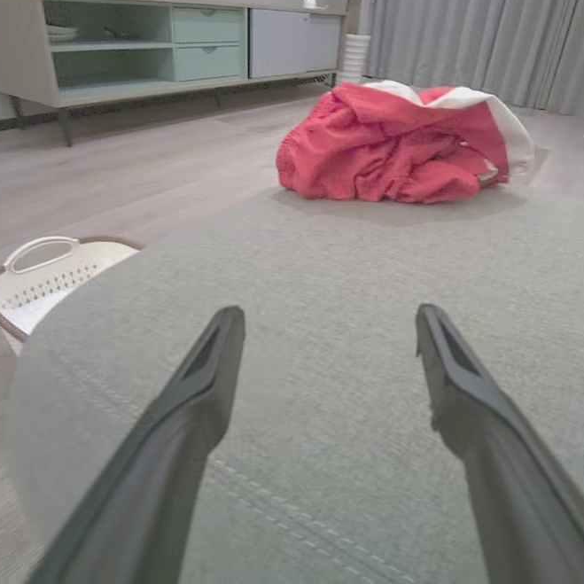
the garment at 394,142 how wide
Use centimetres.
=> That'd be about 8.9 cm.
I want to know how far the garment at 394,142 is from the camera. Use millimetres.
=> 398 mm or so.
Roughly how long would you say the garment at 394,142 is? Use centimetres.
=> Approximately 21.5 cm.
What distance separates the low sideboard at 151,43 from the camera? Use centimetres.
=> The camera is 176.2 cm from the low sideboard at 151,43.
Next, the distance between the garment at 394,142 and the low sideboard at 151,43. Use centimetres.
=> Estimated: 180.0 cm.
